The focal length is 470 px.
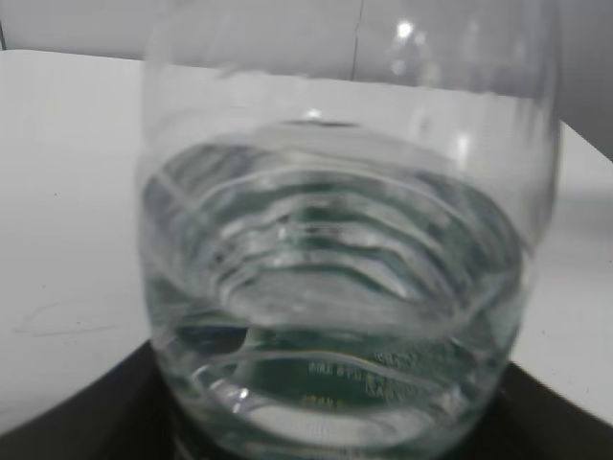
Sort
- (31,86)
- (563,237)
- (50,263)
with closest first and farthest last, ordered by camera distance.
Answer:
(50,263), (563,237), (31,86)

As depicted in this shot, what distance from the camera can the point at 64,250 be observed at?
8.69 inches

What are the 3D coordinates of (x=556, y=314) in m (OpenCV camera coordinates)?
(0.114, 0.045, 0.219)

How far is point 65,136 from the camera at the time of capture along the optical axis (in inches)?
12.54

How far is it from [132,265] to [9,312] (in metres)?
0.05

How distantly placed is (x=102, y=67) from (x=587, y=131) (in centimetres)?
51.0

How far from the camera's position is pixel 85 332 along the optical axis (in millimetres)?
182

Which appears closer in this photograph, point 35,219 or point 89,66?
point 35,219

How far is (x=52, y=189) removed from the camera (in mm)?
262

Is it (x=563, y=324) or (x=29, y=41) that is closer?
(x=563, y=324)

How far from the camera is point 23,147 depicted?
298 mm

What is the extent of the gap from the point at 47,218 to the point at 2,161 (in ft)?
0.24

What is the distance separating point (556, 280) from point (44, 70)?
43.3 cm

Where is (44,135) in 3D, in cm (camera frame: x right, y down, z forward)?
(-17.6, -5.4, 31.6)

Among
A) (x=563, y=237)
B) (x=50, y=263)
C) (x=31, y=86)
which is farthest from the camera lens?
(x=31, y=86)

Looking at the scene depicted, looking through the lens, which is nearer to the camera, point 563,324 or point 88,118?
point 563,324

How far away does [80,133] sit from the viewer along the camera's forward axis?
32.6cm

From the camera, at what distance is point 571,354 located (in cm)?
19.8

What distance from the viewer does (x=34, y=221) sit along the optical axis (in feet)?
0.78

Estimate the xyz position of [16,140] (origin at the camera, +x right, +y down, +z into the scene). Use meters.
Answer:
(-0.189, -0.049, 0.306)

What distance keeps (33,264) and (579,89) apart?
52.7cm

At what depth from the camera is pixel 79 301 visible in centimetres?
19.5

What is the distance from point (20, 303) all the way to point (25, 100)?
0.764 feet
